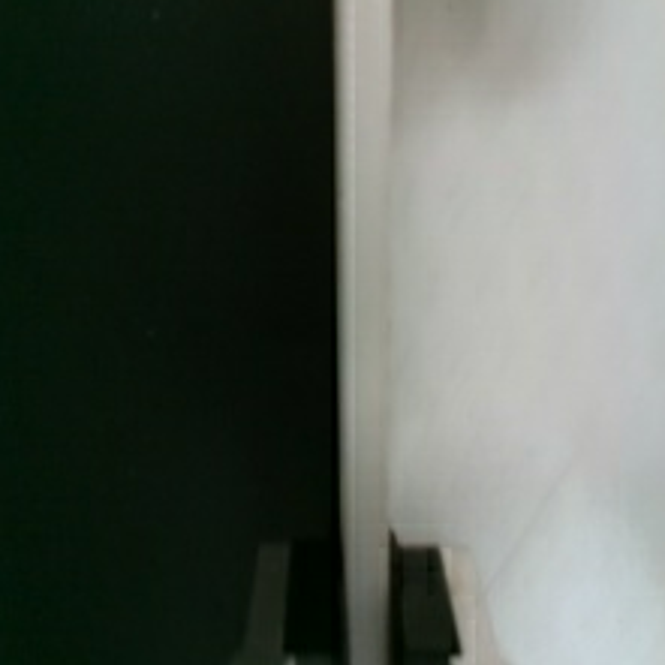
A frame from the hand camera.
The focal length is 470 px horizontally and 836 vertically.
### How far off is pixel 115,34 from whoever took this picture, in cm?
8.6cm

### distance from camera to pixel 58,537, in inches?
4.1in

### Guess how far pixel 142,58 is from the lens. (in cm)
8.7cm

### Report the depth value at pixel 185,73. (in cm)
8.8cm

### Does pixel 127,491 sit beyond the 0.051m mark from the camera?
Yes

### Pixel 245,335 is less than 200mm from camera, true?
Yes

